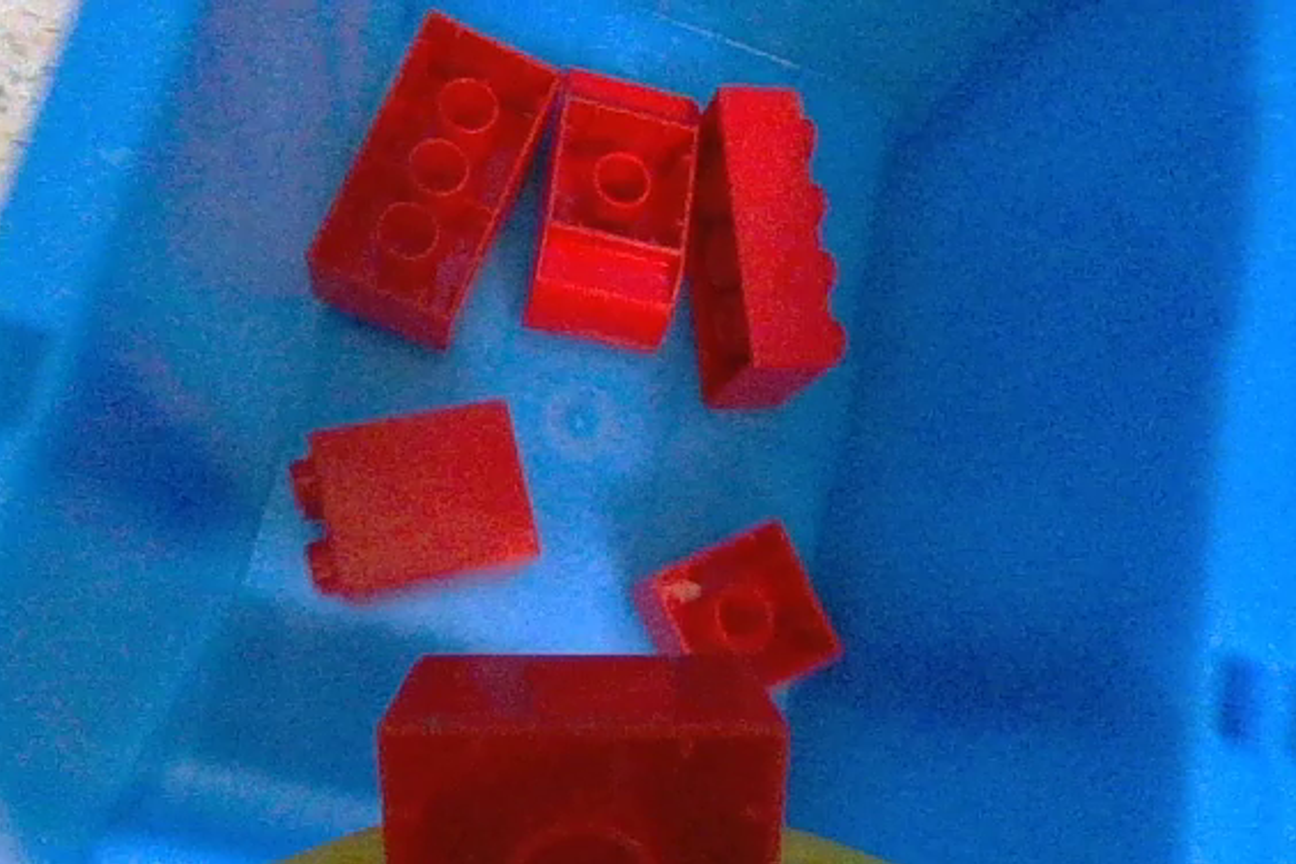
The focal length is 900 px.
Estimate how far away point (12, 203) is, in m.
0.088
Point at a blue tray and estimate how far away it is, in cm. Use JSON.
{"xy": [1037, 488], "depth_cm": 14.5}
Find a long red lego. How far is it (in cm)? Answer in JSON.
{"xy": [423, 201], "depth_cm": 18.7}
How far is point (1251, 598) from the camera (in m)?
0.107
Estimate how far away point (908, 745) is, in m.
0.161
